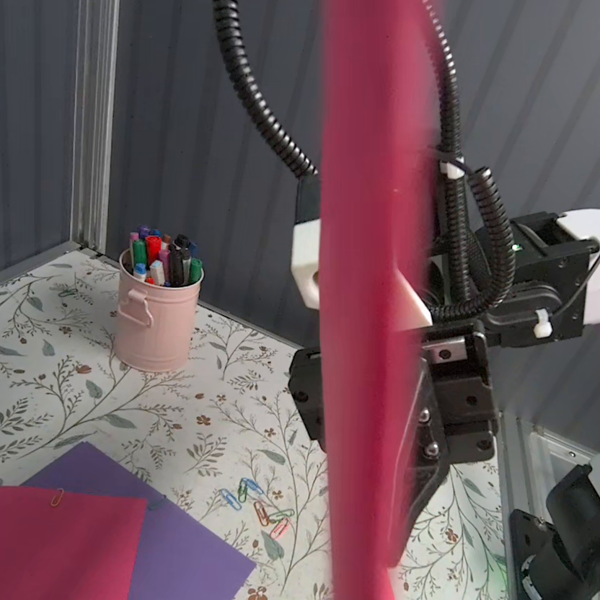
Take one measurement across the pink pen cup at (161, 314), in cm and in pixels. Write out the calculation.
Physical size ≈ 8.5 cm
Edge pixels: (118, 308), (194, 319)
Size in the image = √((194 - 118)² + (319 - 308)²) = 77 px
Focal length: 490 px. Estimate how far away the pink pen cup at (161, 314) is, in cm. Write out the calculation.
Depth = focal length × physical size / size in the image = 490 × 8.5 / 77 = 54.1 cm
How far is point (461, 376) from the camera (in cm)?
24.7
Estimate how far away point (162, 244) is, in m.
0.550
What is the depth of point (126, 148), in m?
0.737
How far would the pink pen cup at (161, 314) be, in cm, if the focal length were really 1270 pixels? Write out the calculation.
Depth = focal length × physical size / size in the image = 1270 × 8.5 / 77 = 140.2 cm
